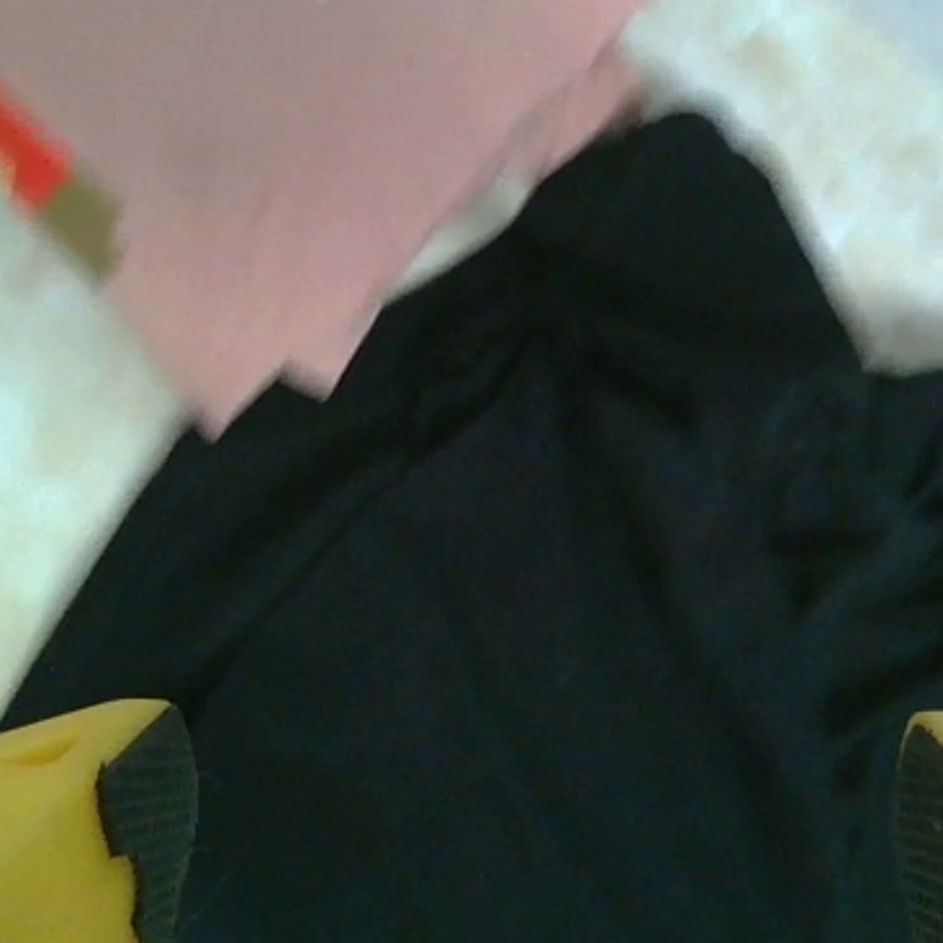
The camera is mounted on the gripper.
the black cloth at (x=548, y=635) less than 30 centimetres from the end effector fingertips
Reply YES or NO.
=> YES
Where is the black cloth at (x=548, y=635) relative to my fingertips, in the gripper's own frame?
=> 0.2 centimetres right, 11.5 centimetres down and 15.6 centimetres forward
